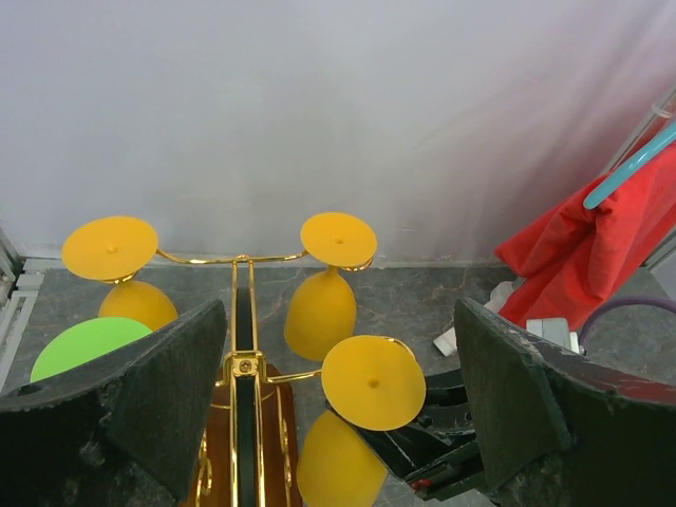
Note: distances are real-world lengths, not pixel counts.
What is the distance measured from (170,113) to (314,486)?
41.6 cm

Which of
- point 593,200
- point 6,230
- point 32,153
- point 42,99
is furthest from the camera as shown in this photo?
point 6,230

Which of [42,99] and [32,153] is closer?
[42,99]

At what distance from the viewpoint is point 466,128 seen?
1.725ft

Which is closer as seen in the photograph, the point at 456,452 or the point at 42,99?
the point at 456,452

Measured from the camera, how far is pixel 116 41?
404 mm

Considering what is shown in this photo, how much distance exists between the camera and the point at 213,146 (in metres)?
0.506

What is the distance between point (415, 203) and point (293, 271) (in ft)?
0.742

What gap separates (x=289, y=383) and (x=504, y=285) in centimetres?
39.8

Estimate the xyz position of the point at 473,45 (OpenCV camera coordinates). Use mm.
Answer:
(140, -225, 445)

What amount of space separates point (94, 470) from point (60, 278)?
647 millimetres

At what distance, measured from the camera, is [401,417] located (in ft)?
0.903

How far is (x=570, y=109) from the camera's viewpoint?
0.525 m

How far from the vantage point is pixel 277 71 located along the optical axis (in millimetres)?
442

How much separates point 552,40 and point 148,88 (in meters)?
0.447

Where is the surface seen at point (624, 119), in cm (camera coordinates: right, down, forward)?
(37.9, -18.0, 55.2)

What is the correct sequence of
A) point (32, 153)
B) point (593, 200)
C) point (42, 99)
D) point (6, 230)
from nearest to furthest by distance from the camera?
point (593, 200)
point (42, 99)
point (32, 153)
point (6, 230)

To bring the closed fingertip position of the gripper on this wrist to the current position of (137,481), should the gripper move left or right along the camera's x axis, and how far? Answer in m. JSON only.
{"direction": "left", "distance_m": 0.040}

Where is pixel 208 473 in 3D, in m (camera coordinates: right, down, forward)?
(-0.151, 0.245, 0.454)

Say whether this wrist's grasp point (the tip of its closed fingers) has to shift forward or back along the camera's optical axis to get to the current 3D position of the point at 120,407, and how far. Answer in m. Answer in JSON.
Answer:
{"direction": "back", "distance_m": 0.072}

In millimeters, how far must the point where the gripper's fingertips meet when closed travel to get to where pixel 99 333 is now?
212

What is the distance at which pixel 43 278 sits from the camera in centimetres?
59.4

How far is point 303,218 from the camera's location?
2.019ft

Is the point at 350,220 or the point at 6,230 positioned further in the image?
the point at 6,230

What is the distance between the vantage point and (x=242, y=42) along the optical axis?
416 millimetres

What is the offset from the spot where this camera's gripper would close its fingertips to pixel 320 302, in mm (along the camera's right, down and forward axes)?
(-23, 34, 296)

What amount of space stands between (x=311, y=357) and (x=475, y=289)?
36.9cm
